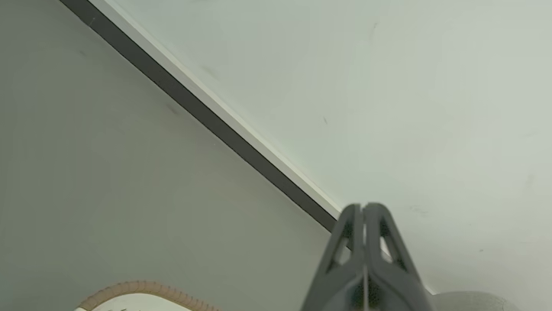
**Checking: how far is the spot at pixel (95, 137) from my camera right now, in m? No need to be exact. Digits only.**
0.63

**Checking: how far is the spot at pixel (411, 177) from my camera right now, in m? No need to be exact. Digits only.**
0.73

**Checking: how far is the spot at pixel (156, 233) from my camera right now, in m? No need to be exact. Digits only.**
0.61

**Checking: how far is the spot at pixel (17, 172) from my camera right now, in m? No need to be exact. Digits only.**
0.53

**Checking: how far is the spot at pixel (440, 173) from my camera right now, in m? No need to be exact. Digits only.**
0.71

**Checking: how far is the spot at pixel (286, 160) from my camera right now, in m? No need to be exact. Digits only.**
0.79

